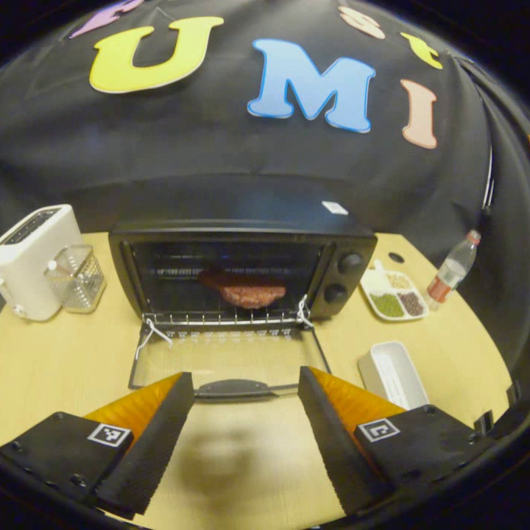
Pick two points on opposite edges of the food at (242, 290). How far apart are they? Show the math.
Actual size ≈ 11.6 cm
Edge pixels: (203, 284), (281, 297)
Apparent size = √((281 - 203)² + (297 - 284)²) = 79 px
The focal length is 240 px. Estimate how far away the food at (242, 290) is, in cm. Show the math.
Depth = focal length · actual size / apparent size = 240 · 11.6 / 79 = 35.2 cm
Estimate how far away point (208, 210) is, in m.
0.302
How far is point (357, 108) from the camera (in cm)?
41.9
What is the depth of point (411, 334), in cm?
35.4
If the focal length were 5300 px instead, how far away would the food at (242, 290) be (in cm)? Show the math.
Depth = focal length · actual size / apparent size = 5300 · 11.6 / 79 = 778.2 cm
